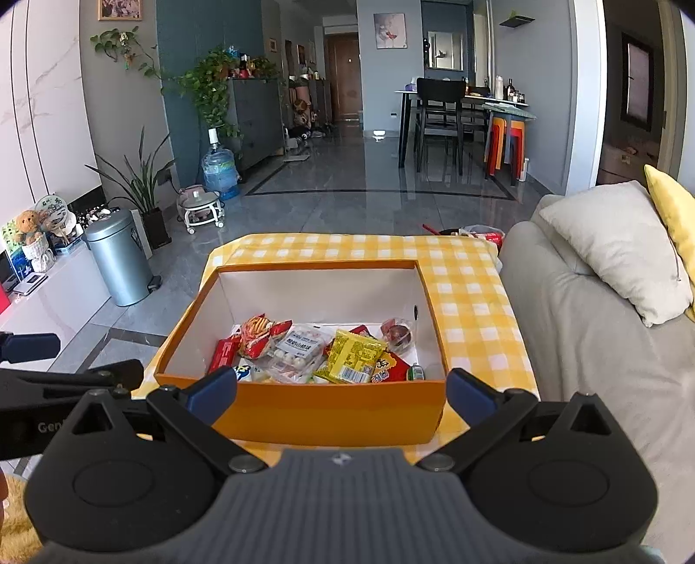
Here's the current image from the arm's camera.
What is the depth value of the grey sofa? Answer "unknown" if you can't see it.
43.8 cm
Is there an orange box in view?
yes
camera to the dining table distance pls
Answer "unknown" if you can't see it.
236.2 cm
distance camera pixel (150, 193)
166.1 cm
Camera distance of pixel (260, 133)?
288.0 cm
